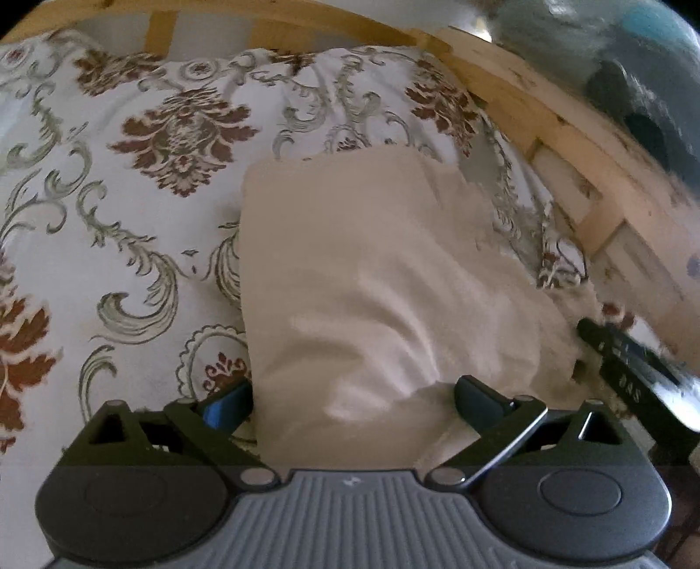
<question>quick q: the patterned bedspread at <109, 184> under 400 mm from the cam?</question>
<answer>Yes</answer>
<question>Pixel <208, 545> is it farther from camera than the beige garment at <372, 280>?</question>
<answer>No</answer>
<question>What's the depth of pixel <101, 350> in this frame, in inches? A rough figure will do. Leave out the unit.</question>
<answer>6</answer>
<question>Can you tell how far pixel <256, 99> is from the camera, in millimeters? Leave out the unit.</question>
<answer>338</answer>
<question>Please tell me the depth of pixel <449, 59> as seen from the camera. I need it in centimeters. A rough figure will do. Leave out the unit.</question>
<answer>52</answer>
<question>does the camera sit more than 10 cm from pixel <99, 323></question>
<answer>Yes</answer>
